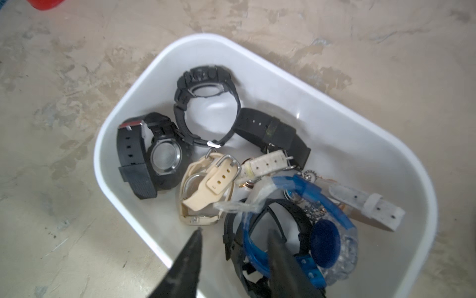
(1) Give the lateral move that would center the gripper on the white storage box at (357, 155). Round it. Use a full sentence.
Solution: Taken left-right from the claw, the white storage box at (357, 155) is located 4 inches right.
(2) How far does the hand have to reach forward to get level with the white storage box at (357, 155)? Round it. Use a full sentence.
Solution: Counting only the direction the gripper points, the white storage box at (357, 155) is ahead of the jaw tips by 3 inches.
